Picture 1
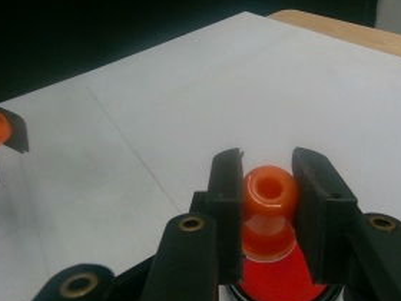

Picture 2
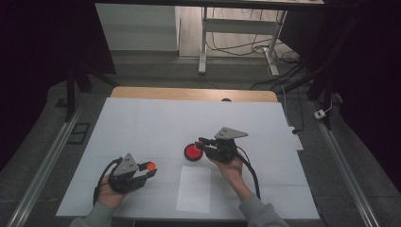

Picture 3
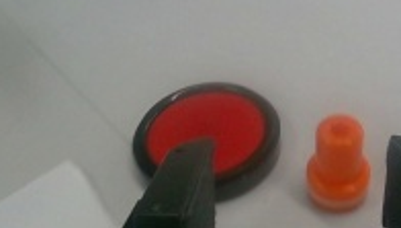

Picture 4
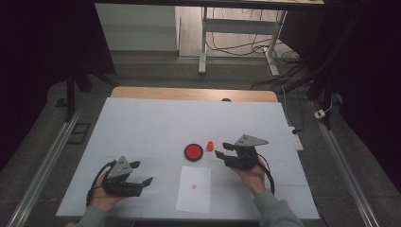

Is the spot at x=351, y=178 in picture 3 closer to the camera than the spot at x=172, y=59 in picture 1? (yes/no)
yes
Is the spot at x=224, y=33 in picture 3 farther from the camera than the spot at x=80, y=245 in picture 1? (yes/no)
yes
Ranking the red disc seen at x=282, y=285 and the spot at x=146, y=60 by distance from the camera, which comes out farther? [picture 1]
the spot at x=146, y=60
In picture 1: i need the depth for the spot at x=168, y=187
0.250 metres
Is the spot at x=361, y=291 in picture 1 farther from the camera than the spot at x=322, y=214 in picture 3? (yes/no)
no
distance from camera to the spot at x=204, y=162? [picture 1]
0.264 metres
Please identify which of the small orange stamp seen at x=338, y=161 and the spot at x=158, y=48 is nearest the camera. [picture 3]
the small orange stamp seen at x=338, y=161
